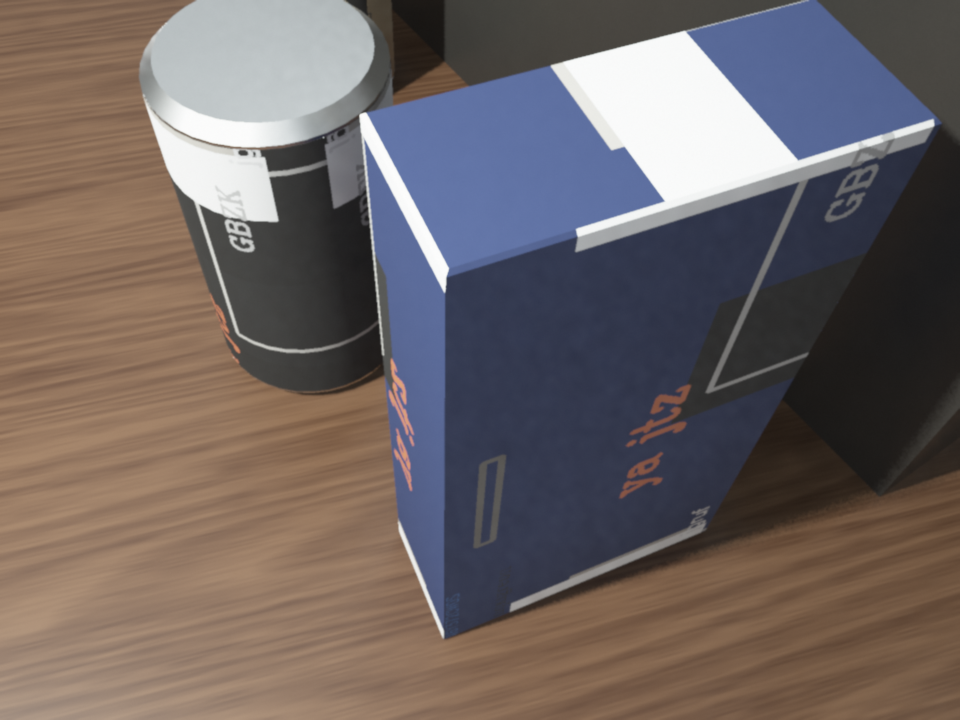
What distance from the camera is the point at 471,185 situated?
14.4 cm

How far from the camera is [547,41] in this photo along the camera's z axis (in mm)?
351

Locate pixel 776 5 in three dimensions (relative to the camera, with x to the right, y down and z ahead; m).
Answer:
(0.081, -0.097, 0.250)

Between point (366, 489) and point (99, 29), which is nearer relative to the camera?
point (366, 489)

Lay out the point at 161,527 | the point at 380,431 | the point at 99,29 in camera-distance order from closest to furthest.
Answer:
1. the point at 161,527
2. the point at 380,431
3. the point at 99,29

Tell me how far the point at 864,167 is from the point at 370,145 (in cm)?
8.5

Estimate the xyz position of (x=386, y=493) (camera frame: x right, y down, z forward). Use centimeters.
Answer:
(-3.1, 4.4, 30.3)

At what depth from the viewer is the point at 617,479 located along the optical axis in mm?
229

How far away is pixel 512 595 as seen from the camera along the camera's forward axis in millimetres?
269

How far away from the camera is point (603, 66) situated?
16.2 cm

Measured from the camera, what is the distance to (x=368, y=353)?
31.4 cm

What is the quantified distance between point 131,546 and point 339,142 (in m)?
0.148

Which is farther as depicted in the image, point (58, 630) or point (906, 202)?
point (58, 630)

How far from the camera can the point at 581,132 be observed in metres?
0.152

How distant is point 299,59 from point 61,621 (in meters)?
0.180

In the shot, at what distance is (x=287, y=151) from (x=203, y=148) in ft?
0.070

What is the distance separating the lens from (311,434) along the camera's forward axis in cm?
31.5
